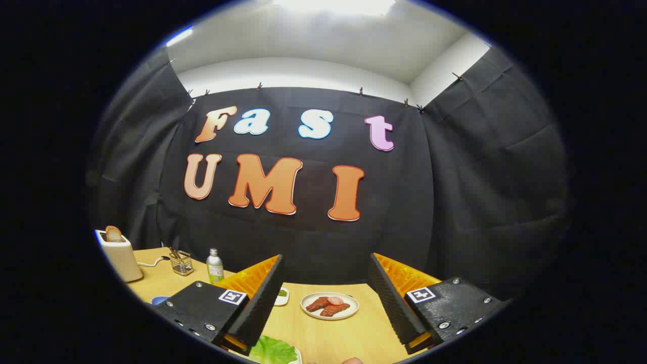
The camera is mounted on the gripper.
Of the round white plate seen at column 329, row 306 and the spot at column 364, row 264, the one farther from the camera is the spot at column 364, row 264.
For the green label seen at column 215, row 266 versus the spot at column 453, row 221, closer to the camera is the green label seen at column 215, row 266.
From where the picture was taken, the spot at column 408, row 84 is about 1599 millimetres away.
The z-distance from the camera to the small white dish seen at column 281, row 299 is 431 millimetres.
Depth comparison of the spot at column 224, row 241 and the spot at column 218, row 109: the farther is the spot at column 218, row 109.
The direct distance between the round white plate seen at column 329, row 306 and the green label seen at column 215, row 266 works out to 420 millimetres.
The extra depth of the spot at column 398, row 73 over the spot at column 345, row 196 is 648 millimetres.
